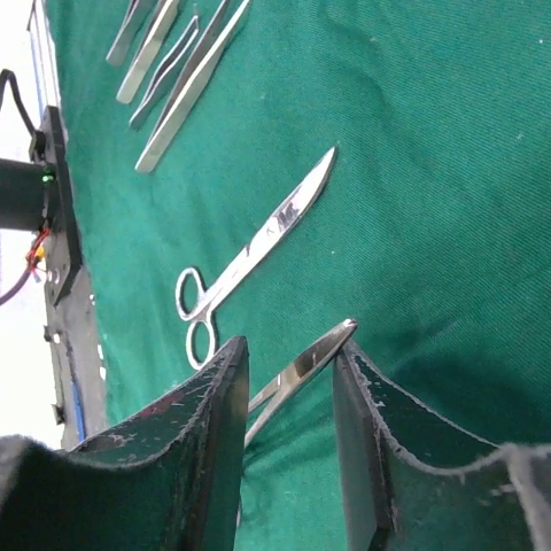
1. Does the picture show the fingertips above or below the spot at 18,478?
Above.
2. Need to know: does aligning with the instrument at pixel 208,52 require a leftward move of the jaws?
Yes.
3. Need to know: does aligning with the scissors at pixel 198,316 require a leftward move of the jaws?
Yes.
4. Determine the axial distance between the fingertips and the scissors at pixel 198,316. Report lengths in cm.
Roughly 6.4 cm.
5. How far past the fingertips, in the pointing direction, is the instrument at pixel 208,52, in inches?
Roughly 6.1 in.
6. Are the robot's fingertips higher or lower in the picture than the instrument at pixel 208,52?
Lower.
